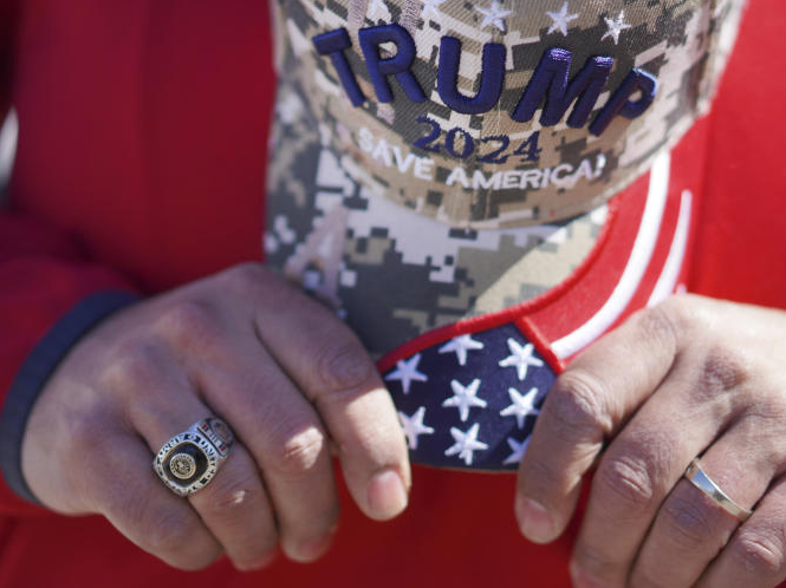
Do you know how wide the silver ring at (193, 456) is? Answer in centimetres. 2.1 centimetres
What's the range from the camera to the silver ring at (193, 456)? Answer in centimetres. 49.7 centimetres
